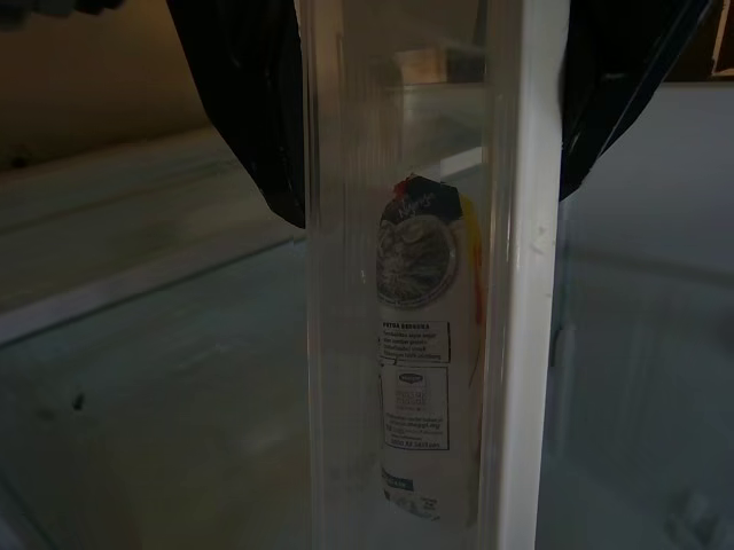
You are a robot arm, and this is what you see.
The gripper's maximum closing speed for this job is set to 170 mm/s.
Pixel (298,62) is how far from the camera in centimetres?
7.6 centimeters
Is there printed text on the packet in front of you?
Yes, the packet has printed text on it.
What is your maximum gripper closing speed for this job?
170 mm/s
Which one is less deep in the scene, pixel (439,409) or pixel (662,46)?
pixel (662,46)
How much distance separates the camera from pixel (406,453) in centimetres?
11.5 centimeters
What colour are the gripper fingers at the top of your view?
Black
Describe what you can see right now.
In a dim scene, two black gripper fingers are on either side of a clear upright container or panel with a pale edge, and a mostly white printed packet is visible through it.
Is pixel (231,56) more in the foreground than the labelled packet @ (423,345)?
yep
